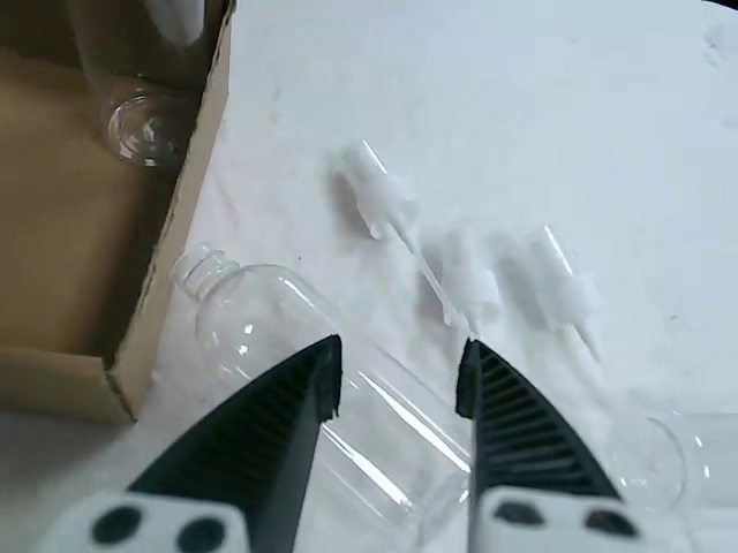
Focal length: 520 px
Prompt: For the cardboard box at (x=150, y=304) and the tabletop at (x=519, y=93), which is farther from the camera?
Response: The tabletop.

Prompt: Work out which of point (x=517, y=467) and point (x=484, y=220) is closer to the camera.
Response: Point (x=517, y=467).

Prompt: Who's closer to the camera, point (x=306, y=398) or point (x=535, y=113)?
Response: Point (x=306, y=398).

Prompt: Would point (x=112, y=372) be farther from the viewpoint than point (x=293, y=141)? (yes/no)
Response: No.

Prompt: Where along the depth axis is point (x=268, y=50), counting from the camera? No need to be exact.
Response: 26 cm.

